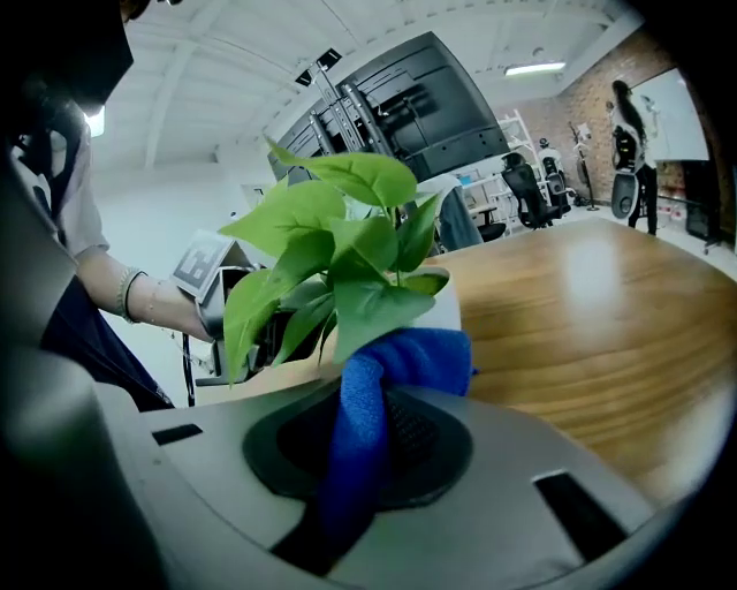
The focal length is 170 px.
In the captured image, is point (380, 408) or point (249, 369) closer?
point (380, 408)

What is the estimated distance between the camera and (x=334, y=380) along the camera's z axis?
9.7cm

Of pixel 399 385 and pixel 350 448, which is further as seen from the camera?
pixel 399 385

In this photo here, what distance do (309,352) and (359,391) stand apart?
0.116m

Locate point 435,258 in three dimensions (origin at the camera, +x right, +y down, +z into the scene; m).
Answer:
(0.197, -0.099, 0.463)

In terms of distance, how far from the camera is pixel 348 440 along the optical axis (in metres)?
0.072

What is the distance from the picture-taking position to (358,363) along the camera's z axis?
9.6 cm

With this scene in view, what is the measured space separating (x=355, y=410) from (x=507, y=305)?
0.203 metres

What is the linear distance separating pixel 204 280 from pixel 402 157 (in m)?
0.777

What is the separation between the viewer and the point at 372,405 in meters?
0.082

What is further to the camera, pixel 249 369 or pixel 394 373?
pixel 249 369

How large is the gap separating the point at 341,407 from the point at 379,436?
0.025m

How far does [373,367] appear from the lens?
0.313 ft

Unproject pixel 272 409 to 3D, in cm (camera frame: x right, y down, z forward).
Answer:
(-3.8, 4.8, 5.9)

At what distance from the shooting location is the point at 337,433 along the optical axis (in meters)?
0.076

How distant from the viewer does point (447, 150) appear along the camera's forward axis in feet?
1.660

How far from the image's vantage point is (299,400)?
0.230ft

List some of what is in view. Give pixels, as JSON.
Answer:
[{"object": "green leaves", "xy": [335, 249]}, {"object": "flower pot", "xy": [446, 301]}]
